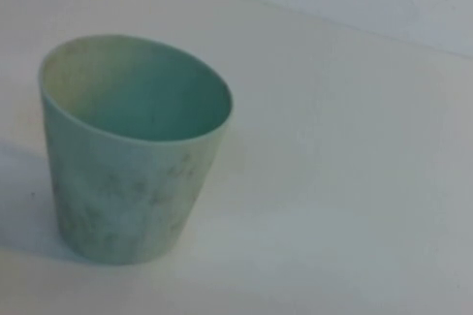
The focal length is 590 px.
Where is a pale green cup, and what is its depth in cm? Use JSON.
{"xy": [127, 146], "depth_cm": 22.3}
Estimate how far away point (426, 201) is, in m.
0.41
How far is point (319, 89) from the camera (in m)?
0.48
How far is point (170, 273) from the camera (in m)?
0.30
